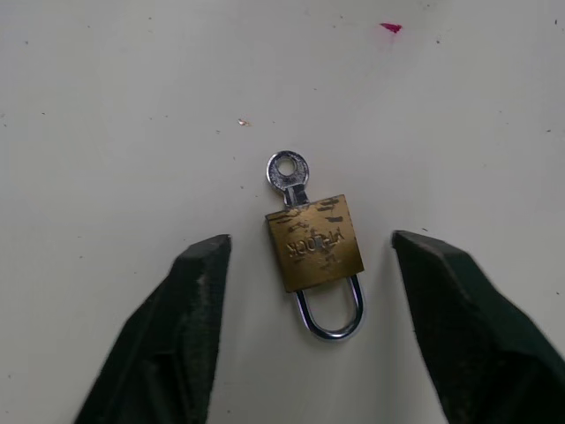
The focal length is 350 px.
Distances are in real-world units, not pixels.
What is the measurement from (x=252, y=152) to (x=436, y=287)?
66 mm

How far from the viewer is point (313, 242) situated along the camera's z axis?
102 millimetres

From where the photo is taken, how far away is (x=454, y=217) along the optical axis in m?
0.12

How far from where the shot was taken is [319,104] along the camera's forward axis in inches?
4.53

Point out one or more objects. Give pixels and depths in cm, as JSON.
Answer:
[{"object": "brass padlock", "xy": [315, 243], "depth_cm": 10.2}, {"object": "key", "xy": [289, 172], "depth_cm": 11.1}]

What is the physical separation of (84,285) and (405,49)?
131mm

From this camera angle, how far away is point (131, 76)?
4.33 inches

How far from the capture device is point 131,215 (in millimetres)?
107

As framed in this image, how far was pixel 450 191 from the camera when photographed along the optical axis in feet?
0.38

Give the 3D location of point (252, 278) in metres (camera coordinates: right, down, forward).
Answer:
(-0.008, 0.021, 0.107)

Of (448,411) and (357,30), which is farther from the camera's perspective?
(357,30)

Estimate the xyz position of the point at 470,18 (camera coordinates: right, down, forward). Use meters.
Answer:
(0.069, -0.069, 0.123)

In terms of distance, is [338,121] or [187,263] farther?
[338,121]

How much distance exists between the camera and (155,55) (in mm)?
111

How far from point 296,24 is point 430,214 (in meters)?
0.08

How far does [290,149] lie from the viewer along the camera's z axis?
0.11 metres

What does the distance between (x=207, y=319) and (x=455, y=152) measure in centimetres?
9.7
